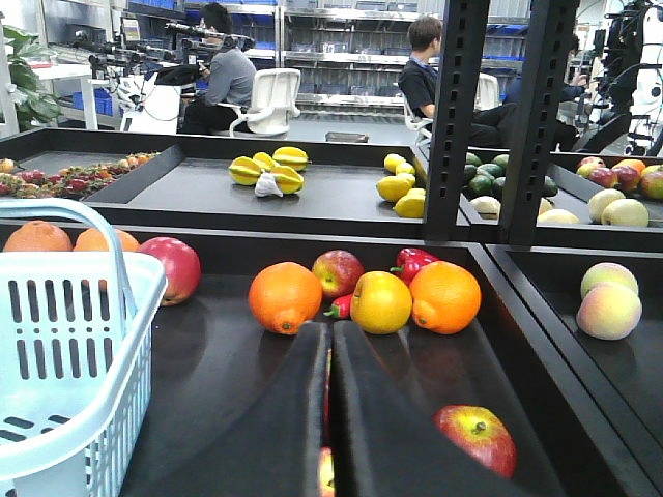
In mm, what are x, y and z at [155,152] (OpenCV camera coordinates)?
(-539, -247, 1623)

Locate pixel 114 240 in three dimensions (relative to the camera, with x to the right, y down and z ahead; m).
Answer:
(-0.153, 0.007, 0.372)

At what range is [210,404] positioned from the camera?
0.550 meters

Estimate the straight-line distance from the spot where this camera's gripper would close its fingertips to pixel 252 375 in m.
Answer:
0.508

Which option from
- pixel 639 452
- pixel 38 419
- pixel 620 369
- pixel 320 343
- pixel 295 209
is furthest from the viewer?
pixel 295 209

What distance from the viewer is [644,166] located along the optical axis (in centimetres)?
144.7

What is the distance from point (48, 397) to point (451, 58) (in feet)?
2.220

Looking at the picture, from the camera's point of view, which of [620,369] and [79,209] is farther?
[620,369]

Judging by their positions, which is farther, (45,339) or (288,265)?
(288,265)

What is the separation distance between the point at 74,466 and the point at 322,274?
1.527 ft

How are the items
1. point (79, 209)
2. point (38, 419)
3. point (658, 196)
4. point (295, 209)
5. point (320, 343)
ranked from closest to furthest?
1. point (320, 343)
2. point (79, 209)
3. point (38, 419)
4. point (295, 209)
5. point (658, 196)

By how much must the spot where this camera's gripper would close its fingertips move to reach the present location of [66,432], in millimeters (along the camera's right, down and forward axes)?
(-146, 83, 170)

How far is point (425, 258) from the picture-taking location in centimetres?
78.8

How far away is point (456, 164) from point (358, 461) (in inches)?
31.14

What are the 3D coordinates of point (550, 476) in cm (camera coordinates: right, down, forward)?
(20.2, 22.3, 46.9)

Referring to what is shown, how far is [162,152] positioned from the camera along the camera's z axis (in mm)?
1483

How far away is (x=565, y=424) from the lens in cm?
46.9

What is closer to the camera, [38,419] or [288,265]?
[38,419]

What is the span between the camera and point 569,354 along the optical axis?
0.548m

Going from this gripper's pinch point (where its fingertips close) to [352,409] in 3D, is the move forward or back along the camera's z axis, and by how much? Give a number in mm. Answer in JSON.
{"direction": "back", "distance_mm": 39}

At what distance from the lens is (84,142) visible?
163.4 cm

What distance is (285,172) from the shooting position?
1283 millimetres

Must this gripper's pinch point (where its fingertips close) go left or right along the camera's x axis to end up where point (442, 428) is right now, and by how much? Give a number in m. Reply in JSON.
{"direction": "right", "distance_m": 0.094}

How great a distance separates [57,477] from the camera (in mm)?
307

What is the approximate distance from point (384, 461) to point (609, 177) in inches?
58.94

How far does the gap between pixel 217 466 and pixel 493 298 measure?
2.181 ft

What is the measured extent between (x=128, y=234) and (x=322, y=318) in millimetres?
351
